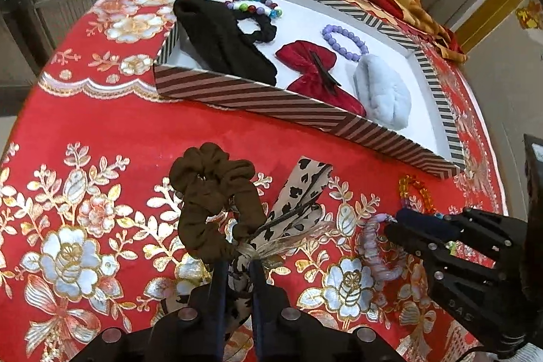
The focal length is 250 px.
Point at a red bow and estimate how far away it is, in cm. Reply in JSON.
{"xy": [315, 83], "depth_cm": 18.9}
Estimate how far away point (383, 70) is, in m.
0.18
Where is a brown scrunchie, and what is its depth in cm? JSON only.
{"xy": [209, 181], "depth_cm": 14.7}
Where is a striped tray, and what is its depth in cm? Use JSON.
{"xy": [211, 87], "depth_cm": 16.0}
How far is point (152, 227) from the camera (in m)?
0.15
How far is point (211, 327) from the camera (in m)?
0.07
